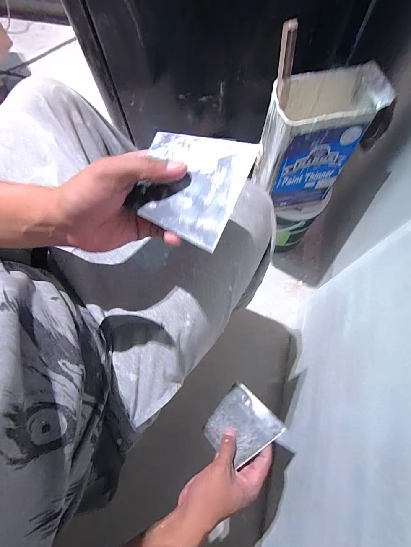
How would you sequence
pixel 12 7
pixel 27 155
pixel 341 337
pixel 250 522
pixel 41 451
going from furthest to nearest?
1. pixel 12 7
2. pixel 250 522
3. pixel 341 337
4. pixel 27 155
5. pixel 41 451

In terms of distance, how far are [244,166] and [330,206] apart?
0.671 m

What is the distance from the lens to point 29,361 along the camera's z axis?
9.56 inches

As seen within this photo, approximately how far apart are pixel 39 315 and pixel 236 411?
1.108 feet

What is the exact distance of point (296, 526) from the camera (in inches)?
17.40

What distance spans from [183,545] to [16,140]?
0.577m

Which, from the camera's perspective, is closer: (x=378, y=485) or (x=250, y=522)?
(x=378, y=485)

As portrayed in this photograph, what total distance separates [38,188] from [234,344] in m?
0.652

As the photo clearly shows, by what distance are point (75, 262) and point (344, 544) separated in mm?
467

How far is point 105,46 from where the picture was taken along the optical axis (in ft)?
2.122

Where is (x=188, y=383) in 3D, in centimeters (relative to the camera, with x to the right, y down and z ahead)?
(-4.9, 32.1, 77.0)

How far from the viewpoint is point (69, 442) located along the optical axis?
237 mm

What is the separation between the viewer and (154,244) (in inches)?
13.08

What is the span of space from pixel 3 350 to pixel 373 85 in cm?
61.0

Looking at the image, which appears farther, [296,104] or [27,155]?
[296,104]

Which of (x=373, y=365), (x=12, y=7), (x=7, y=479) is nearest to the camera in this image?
(x=7, y=479)

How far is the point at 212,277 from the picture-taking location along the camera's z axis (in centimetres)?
31.7

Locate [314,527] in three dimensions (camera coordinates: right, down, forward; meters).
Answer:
(0.157, 0.364, 0.380)

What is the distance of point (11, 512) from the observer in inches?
7.06

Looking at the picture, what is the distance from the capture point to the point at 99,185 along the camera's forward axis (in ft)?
0.706

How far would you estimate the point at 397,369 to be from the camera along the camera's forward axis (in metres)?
0.319

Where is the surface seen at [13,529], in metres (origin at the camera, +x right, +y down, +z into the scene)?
(-0.130, 0.173, 0.180)
